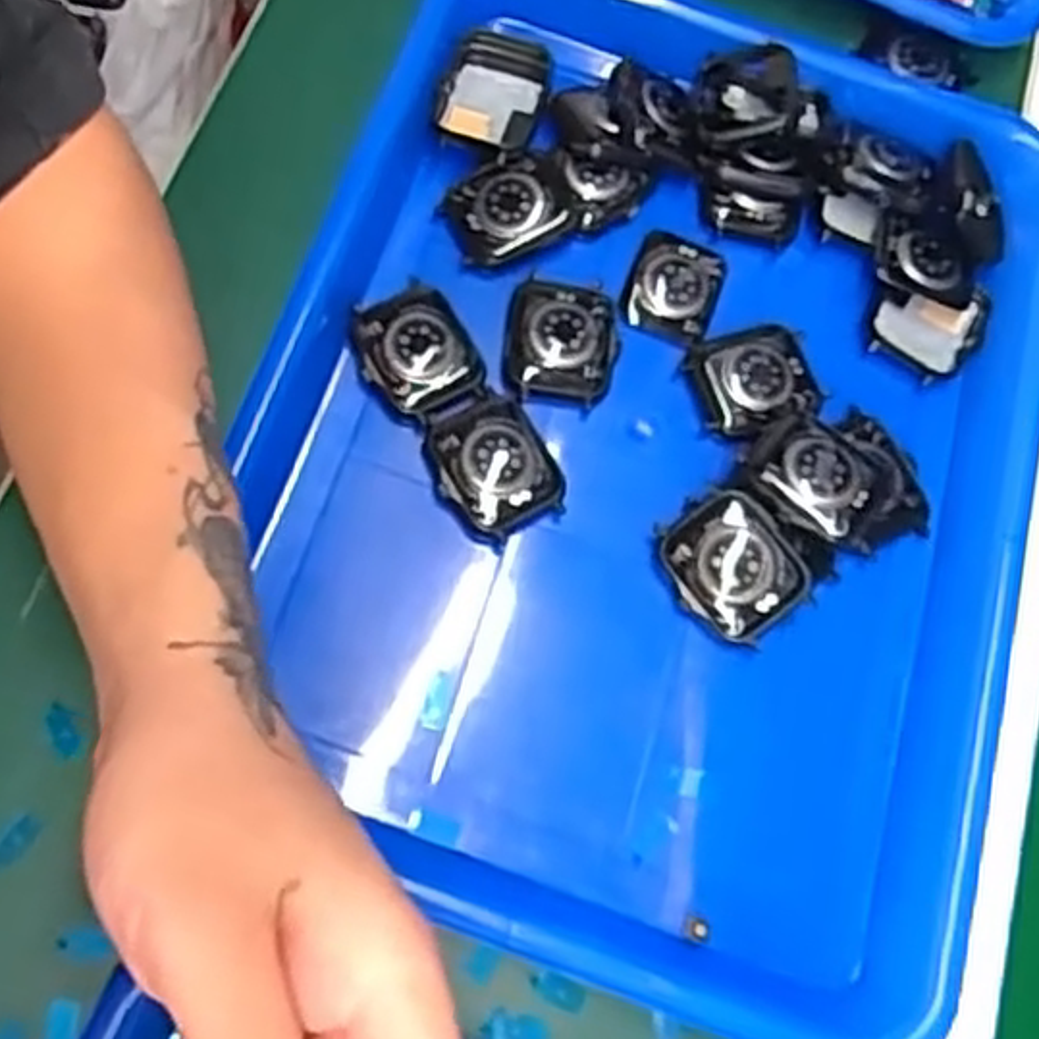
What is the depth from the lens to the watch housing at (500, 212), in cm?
43.3
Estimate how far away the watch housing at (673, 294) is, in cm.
43.6
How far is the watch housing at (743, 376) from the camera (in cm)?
42.1
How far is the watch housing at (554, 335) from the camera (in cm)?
41.9
